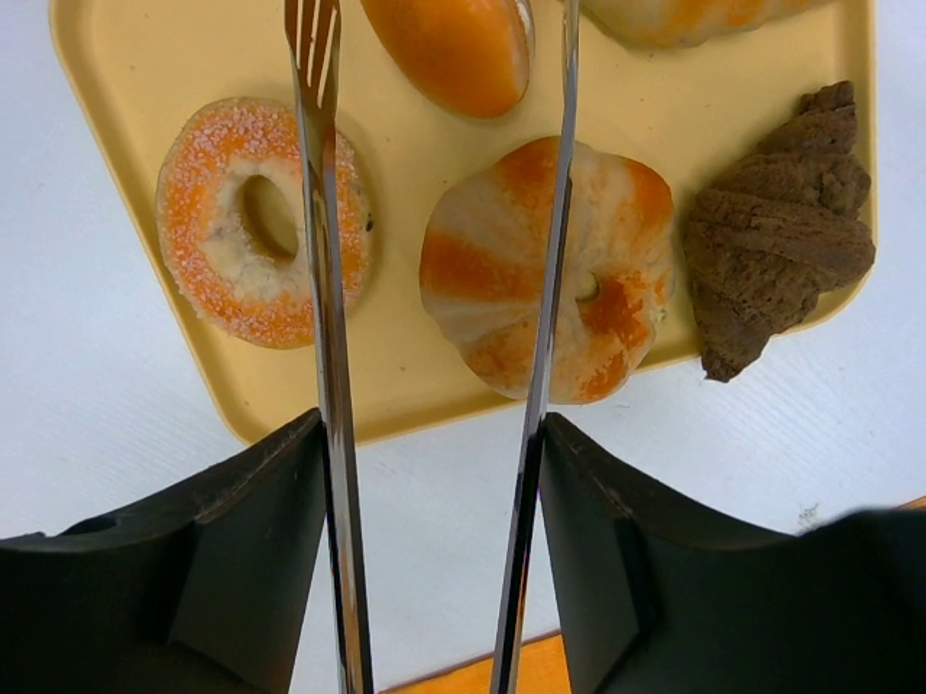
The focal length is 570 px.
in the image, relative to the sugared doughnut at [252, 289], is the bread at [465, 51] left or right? Right.
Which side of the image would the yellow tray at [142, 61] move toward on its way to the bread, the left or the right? Right.
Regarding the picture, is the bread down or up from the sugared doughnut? Up.
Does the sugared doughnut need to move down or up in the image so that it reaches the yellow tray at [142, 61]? Up.
